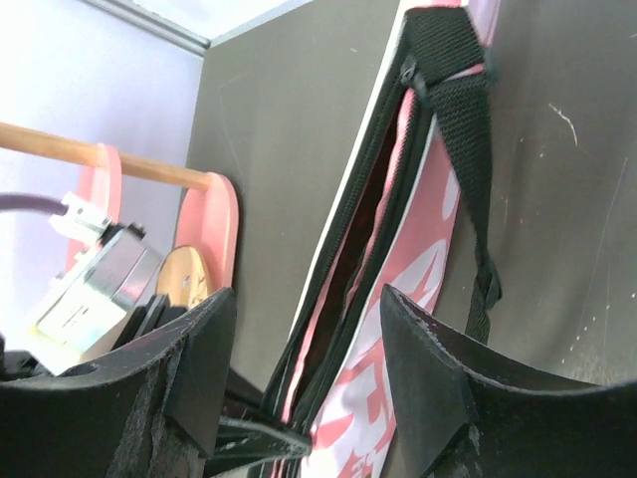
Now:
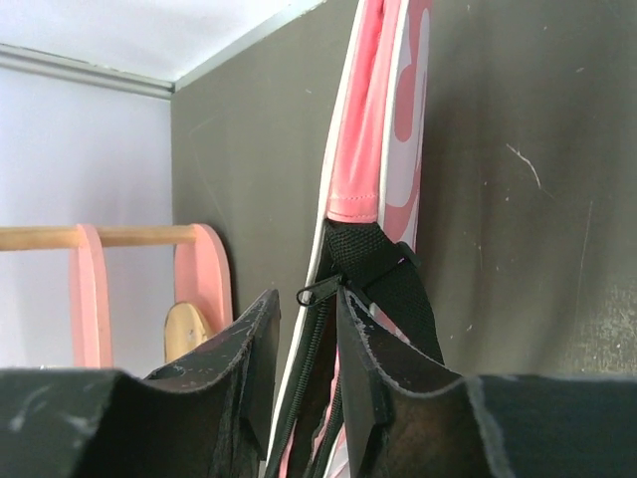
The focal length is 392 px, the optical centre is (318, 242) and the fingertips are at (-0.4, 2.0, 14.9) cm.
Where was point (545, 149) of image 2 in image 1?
[588, 110]
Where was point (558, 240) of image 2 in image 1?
[588, 195]
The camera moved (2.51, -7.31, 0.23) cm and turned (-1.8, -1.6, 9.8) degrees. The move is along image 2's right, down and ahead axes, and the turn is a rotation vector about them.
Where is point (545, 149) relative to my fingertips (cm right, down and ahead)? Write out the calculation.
Same point in image 1: (588, 110)
Lens distortion: small
Corrected for the turn = (588, 110) rotated by (1.8, 1.6, -9.8) degrees = (580, 47)
Parallax in y = 47 - 149 = -102 px
Pixels from centre = 47 - 242 = -195 px
Depth = (focal length * move down - pixels from centre * move ahead) / parallax = (392 * (-7.31) - (-195) * 0.23) / (-102) = (-2865.52 - (-44.85)) / (-102) = -2820.67 / (-102) = 27.7 cm
Right of the camera: about 16.3 cm
Down from the camera: about -6.6 cm
Offset = (right, down, depth) - fingertips = (16.3, -6.6, 27.7) - (-0.4, 2.0, 14.9) = (16.7, -8.6, 12.8) cm
Would closing now pinch that exact spot? no
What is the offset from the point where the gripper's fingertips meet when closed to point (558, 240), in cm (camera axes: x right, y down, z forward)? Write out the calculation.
Same point in image 1: (588, 195)
Lens distortion: small
Corrected for the turn = (588, 195) rotated by (1.8, 1.6, -9.8) degrees = (593, 134)
Parallax in y = 134 - 240 = -106 px
Pixels from centre = 134 - 242 = -108 px
Depth = (focal length * move down - pixels from centre * move ahead) / parallax = (392 * (-7.31) - (-108) * 0.23) / (-106) = (-2865.52 - (-24.84)) / (-106) = -2840.68 / (-106) = 26.8 cm
Right of the camera: about 16.6 cm
Down from the camera: about -0.1 cm
Offset = (right, down, depth) - fingertips = (16.6, -0.1, 26.8) - (-0.4, 2.0, 14.9) = (17.0, -2.1, 11.9) cm
Would closing now pinch that exact spot? no
